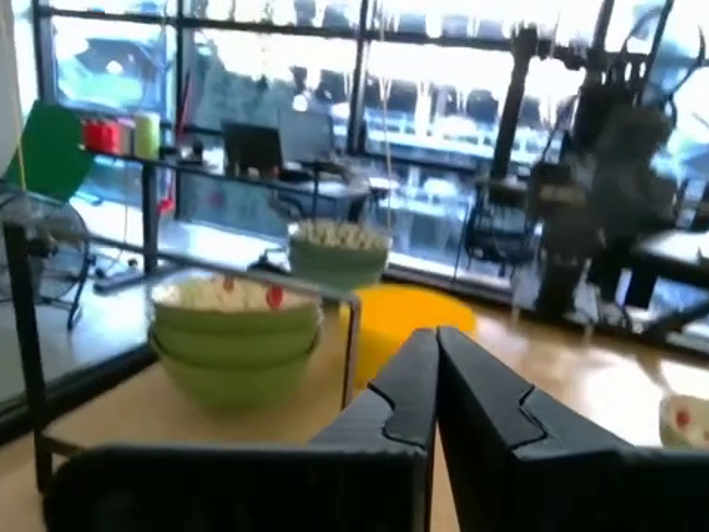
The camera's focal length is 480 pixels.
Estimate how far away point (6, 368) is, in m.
1.812
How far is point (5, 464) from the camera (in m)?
0.321
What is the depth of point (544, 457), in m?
0.054
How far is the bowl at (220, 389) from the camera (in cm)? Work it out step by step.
Actual span: about 8.8 cm
Edges: (168, 373), (300, 384)
Span in the image = sqrt((300 - 168)^2 + (384 - 373)^2) = 132 px
Distance from the camera = focal length * actual span / span in the image = 480 * 8.8 / 132 = 32.0 cm
